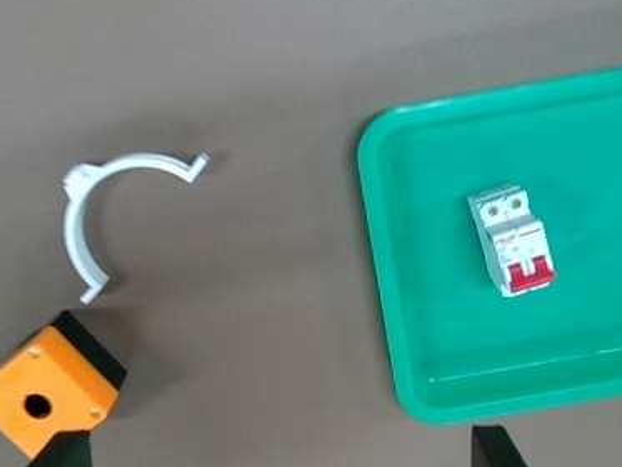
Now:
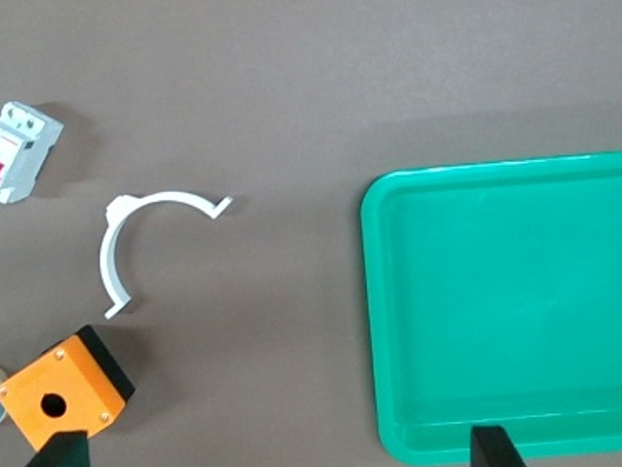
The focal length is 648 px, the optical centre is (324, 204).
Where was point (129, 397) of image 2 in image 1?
[121, 383]
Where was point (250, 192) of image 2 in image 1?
[229, 146]
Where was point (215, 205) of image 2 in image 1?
[190, 166]
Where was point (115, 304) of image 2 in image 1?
[91, 287]
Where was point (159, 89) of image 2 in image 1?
[106, 35]
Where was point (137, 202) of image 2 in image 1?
[100, 172]
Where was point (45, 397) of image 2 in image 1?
[27, 399]
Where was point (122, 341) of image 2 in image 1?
[106, 322]
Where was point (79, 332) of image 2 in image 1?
[55, 321]
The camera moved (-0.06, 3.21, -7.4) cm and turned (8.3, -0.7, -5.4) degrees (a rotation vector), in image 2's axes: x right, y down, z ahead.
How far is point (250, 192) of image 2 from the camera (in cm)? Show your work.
In image 1: (229, 146)
Lens distortion: small
Corrected for the turn = (229, 146) rotated by (-8.3, 0.7, 5.4) degrees = (239, 232)
Disparity in y = 232 − 192 = 40 px
Pixels from centre = 232 − 204 = 28 px
Depth = (focal length × move down − pixels from centre × move ahead) / disparity = (648 × 3.21 − 28 × (-7.4)) / 40 = (2080.08 − (-207.2)) / 40 = 2287.28 / 40 = 57.2 cm
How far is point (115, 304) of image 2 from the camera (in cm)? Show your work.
In image 1: (91, 287)
Lens distortion: small
Corrected for the turn = (91, 287) rotated by (-8.3, 0.7, 5.4) degrees = (82, 361)
Disparity in y = 361 − 304 = 57 px
Pixels from centre = 361 − 204 = 157 px
Depth = (focal length × move down − pixels from centre × move ahead) / disparity = (648 × 3.21 − 157 × (-7.4)) / 57 = (2080.08 − (-1161.8)) / 57 = 3241.88 / 57 = 56.9 cm
